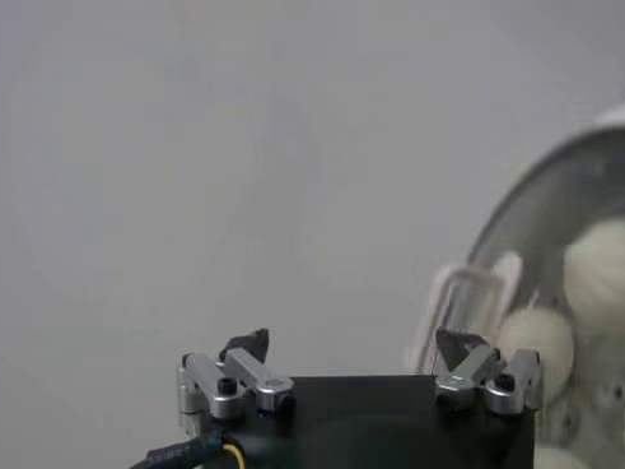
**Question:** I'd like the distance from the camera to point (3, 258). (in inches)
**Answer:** 22.0 inches

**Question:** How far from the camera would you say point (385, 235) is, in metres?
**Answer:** 0.572 metres

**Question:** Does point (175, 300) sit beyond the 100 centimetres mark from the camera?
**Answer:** no

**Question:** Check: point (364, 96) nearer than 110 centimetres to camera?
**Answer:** yes

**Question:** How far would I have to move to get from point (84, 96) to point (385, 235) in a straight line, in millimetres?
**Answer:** 439 millimetres

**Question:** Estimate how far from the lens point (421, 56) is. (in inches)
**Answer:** 22.5 inches

